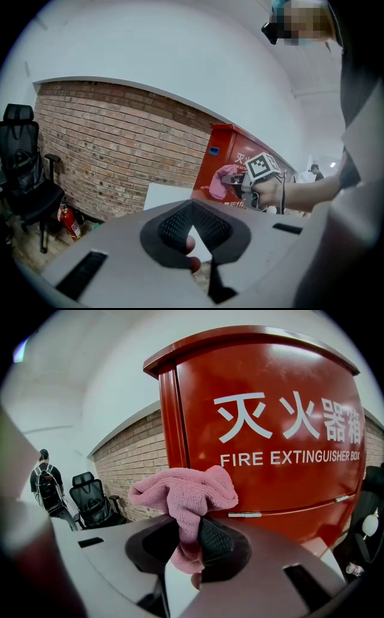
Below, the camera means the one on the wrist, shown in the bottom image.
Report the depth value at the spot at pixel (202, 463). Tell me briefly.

Maybe 102 mm.

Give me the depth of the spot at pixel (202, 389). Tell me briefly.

Estimated at 71 mm.

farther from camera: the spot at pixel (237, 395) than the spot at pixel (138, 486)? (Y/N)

N.

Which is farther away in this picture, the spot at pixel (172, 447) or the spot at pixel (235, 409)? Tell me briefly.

The spot at pixel (172, 447), by depth.

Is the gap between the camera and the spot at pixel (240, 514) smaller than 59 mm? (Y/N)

N.

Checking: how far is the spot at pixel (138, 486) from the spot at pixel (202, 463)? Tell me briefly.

About 75 mm, straight-line.

